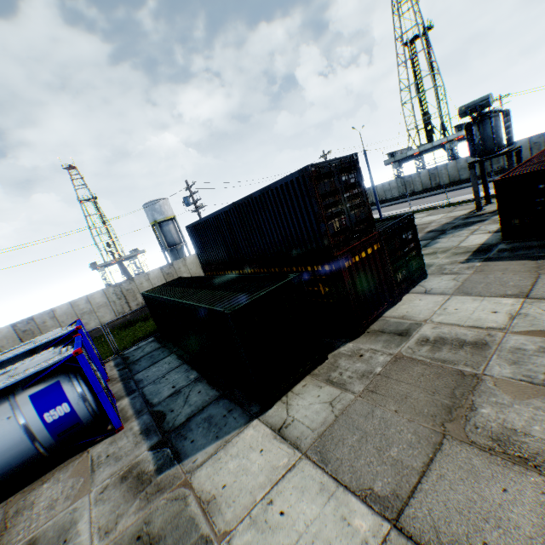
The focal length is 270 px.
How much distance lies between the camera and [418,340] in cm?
822

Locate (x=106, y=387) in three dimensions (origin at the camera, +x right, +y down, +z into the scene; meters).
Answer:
(-6.36, 4.40, 10.46)

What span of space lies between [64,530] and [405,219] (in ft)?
46.1

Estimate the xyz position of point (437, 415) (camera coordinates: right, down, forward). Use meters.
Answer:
(3.42, 2.96, 5.66)

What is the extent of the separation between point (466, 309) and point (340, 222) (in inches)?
196

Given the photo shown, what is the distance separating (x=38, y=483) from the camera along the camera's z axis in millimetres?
7801

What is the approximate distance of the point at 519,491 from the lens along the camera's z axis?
159 inches

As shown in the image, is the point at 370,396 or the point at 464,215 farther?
the point at 464,215

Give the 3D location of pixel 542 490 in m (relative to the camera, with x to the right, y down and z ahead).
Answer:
(3.91, 3.17, 3.96)

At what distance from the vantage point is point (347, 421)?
246 inches

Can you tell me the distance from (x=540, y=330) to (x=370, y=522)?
6385 millimetres

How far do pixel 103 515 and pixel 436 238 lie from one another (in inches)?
776

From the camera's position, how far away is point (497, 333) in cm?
736

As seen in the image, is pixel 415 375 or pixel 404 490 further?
pixel 415 375

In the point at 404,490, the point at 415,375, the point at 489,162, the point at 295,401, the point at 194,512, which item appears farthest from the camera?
the point at 489,162

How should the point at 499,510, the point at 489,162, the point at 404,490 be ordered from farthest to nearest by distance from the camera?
the point at 489,162, the point at 404,490, the point at 499,510

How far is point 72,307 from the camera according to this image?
21.8m

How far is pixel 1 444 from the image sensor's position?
732 centimetres

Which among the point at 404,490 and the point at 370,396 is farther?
the point at 370,396

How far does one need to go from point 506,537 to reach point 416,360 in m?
4.03

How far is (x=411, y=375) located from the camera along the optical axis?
6934 millimetres

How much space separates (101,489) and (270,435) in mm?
4447

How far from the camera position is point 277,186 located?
9.98m
